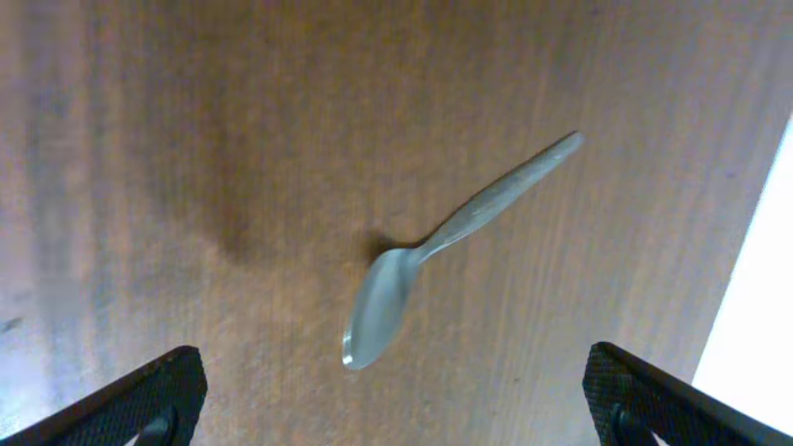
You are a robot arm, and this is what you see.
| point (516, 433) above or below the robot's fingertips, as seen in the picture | below |
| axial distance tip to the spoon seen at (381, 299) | 1.8 inches |
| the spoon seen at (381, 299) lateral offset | 0.2 inches left |
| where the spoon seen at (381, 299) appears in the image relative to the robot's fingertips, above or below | above |
